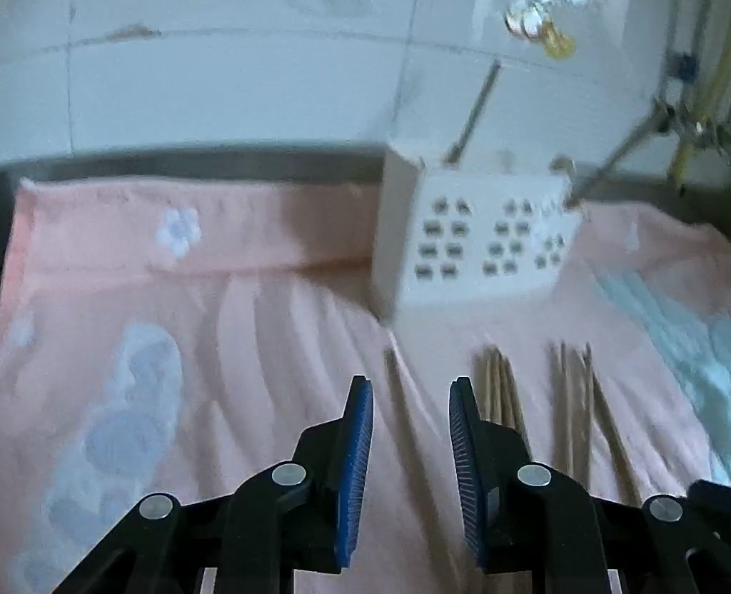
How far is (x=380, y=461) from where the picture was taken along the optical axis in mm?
259

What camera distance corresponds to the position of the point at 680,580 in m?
0.042

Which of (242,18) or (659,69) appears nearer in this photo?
(242,18)

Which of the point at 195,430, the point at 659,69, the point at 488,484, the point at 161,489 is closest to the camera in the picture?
the point at 488,484

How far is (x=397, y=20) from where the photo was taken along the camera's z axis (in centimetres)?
35.5

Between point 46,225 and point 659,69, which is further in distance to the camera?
point 659,69

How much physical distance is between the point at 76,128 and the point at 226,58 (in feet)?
0.544

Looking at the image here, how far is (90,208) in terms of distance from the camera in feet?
1.112

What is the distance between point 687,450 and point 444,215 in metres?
0.273

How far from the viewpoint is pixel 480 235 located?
0.340 metres

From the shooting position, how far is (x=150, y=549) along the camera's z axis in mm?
57

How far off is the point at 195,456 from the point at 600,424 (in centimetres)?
28.7

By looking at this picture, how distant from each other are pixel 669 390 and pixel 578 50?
15.03 inches

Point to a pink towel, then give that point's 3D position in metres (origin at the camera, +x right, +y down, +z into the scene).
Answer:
(278, 318), at (-0.073, 0.018, 0.364)

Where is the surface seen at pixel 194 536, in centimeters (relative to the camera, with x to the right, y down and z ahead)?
(-3.2, 4.3, 6.6)

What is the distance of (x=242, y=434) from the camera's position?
0.870ft

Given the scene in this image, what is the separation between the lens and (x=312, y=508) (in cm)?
7.3

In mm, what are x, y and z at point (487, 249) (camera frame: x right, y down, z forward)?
(101, -39, 351)
